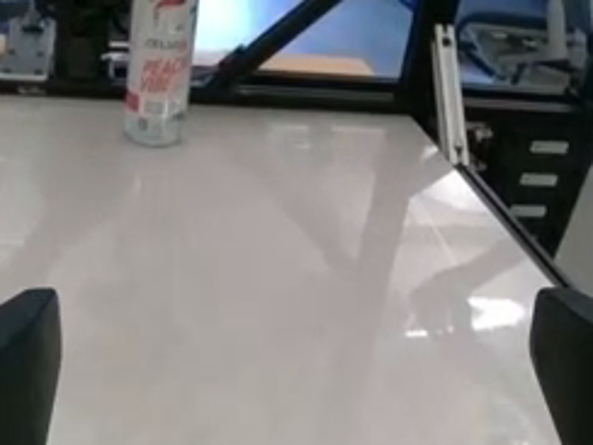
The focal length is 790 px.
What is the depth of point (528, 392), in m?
0.510
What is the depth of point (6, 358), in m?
0.086
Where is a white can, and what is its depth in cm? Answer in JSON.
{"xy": [161, 42], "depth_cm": 70.4}
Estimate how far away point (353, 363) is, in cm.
51.1
